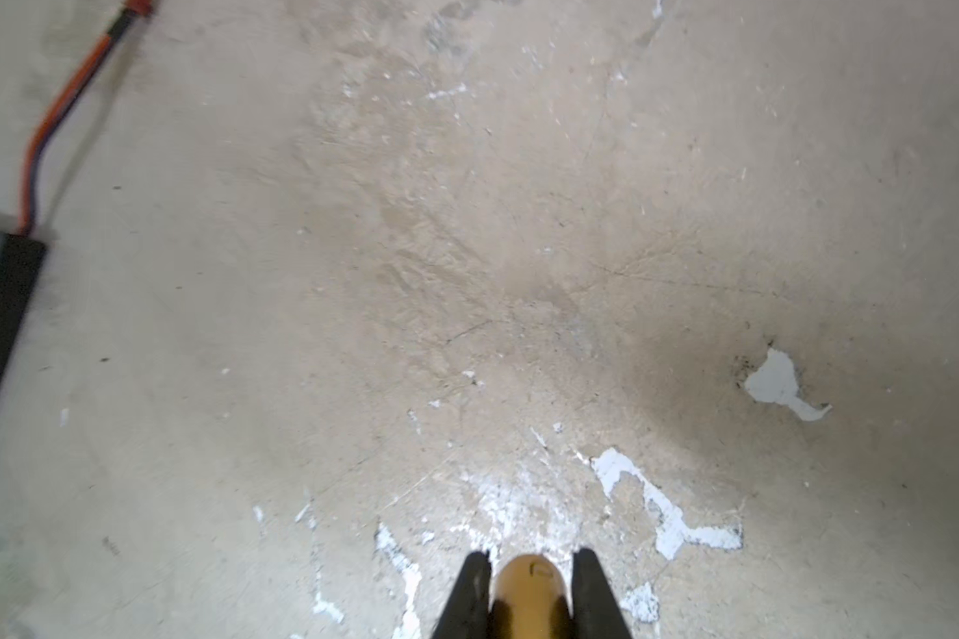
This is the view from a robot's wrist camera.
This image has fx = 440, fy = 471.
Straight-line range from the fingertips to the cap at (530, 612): 1.8 centimeters.
